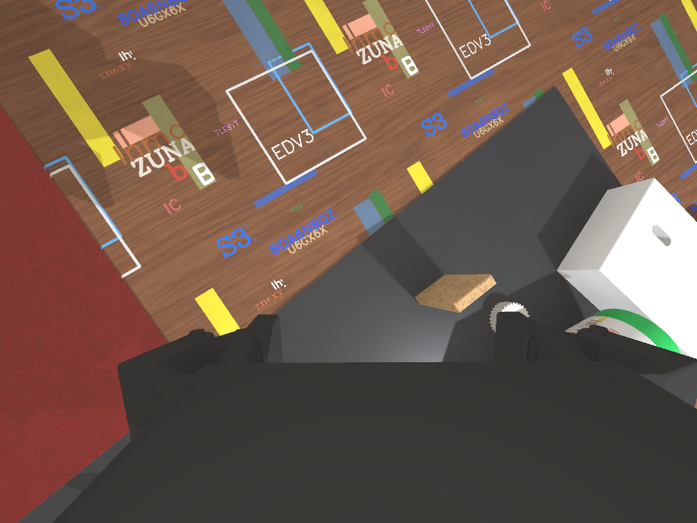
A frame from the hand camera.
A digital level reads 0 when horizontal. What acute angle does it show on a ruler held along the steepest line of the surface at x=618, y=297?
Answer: 90°.
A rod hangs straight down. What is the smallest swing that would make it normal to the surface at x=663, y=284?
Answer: 0°.
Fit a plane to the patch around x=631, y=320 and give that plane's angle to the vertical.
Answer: 27°.
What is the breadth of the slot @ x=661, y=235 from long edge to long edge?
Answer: 0.9 centimetres.
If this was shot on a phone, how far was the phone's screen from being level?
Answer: 12°.
